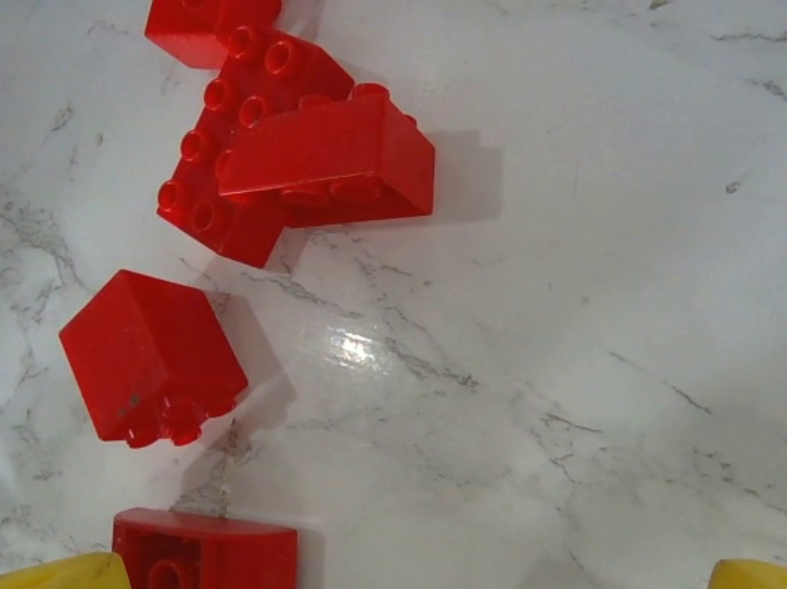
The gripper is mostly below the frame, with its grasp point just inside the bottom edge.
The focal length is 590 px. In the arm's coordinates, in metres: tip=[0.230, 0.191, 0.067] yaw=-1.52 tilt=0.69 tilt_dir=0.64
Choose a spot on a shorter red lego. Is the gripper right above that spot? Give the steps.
Shorter red lego: pixel (341, 162)
Going straight down, the gripper lands at: (514, 536)
Gap right in the picture ≈ -0.030 m
Gap up in the picture ≈ 0.087 m
Picture right, in the arm's axes = (cos(yaw), sin(yaw)) = (cos(-1.52), sin(-1.52)) = (0.051, -0.999)
Picture up, in the arm's axes = (-sin(yaw), cos(yaw)) = (0.999, 0.051)
Move = gap right × picture right + gap up × picture up = -0.030 × (0.051, -0.999) + 0.087 × (0.999, 0.051) = (0.085, 0.034) m
Goal = tip + move = (0.230, 0.191) + (0.085, 0.034) = (0.315, 0.225) m
Length of the move = √(0.085² + 0.034²) = 0.092 m
Lined up (within 0.02 m)? 0.092 ≥ 0.02, so no
